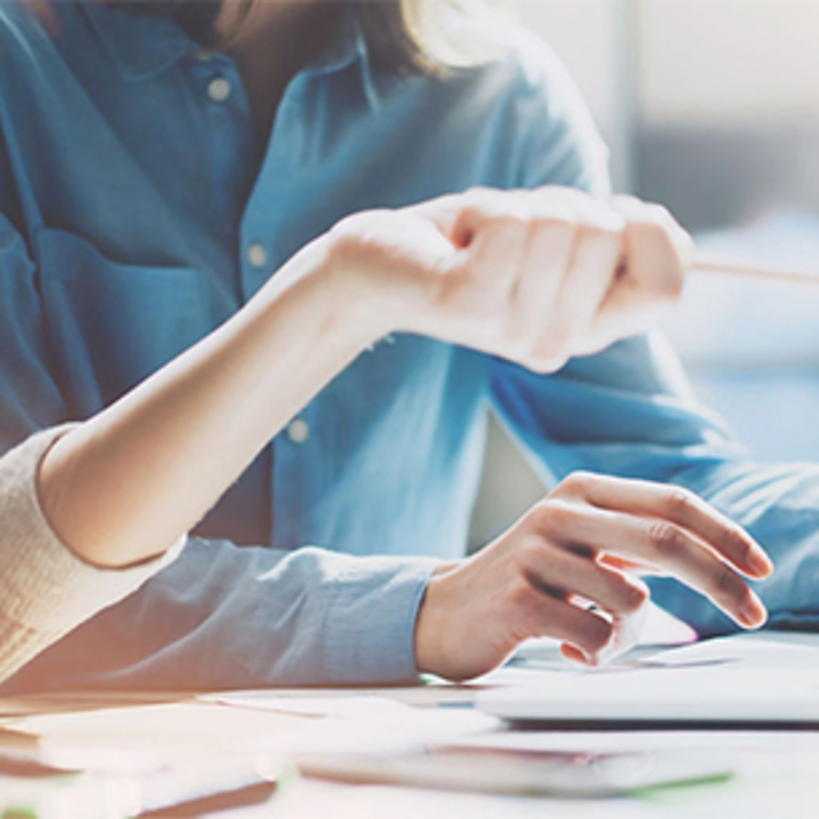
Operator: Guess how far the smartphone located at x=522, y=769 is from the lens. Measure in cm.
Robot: 55.4
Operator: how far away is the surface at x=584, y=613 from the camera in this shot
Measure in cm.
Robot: 75.4
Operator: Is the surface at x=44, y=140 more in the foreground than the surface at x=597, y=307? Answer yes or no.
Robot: No
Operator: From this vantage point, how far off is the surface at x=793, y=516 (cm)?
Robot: 91.9
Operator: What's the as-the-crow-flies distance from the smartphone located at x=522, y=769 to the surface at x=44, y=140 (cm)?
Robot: 49.7
